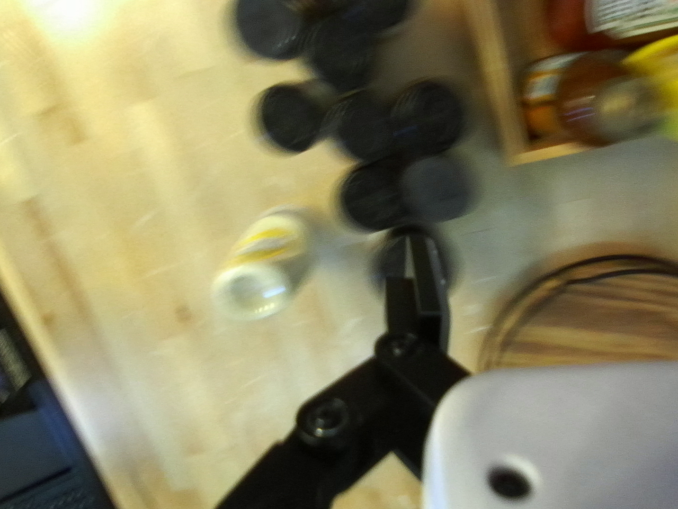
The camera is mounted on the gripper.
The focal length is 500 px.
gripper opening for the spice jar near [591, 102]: 6 cm
